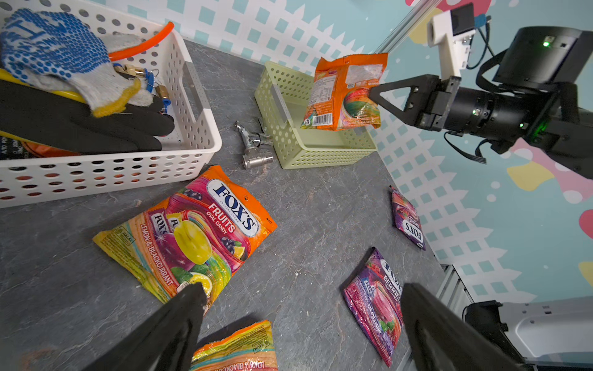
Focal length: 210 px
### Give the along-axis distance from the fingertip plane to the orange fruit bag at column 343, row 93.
Approximately 310 mm.

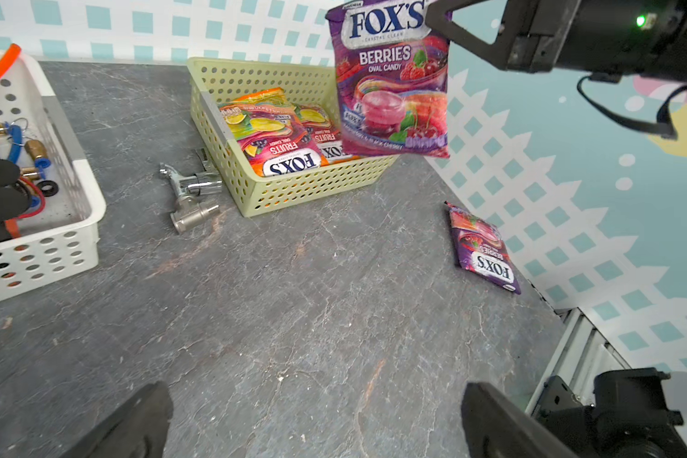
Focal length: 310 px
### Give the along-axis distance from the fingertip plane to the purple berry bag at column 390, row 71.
Approximately 279 mm.

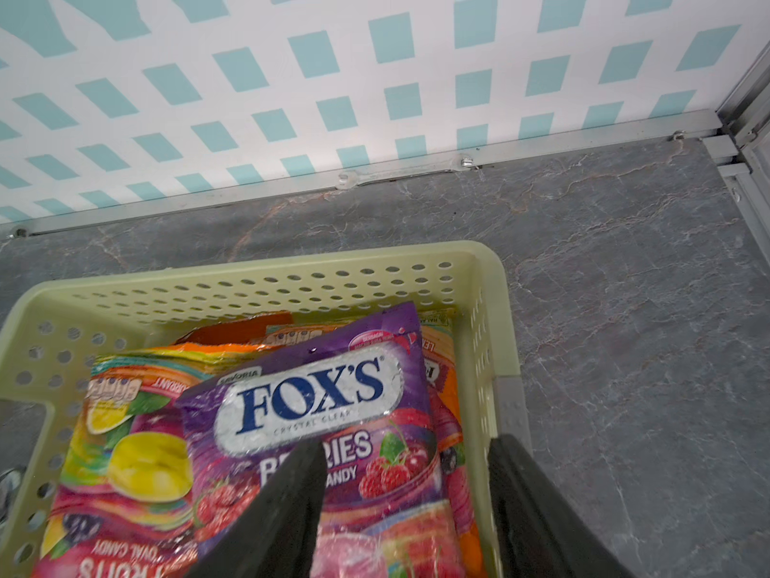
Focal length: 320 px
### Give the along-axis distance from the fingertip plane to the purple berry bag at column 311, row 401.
Approximately 61 mm.

